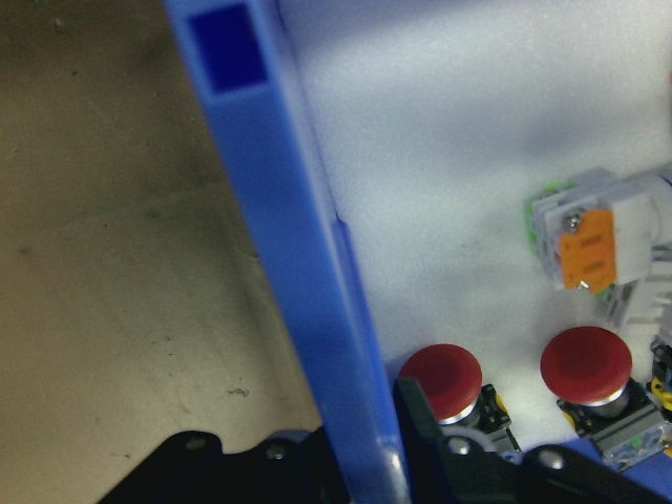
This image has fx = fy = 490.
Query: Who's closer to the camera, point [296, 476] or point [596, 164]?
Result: point [296, 476]
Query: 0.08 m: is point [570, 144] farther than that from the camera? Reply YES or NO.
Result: YES
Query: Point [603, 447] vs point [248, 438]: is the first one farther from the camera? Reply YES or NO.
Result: NO
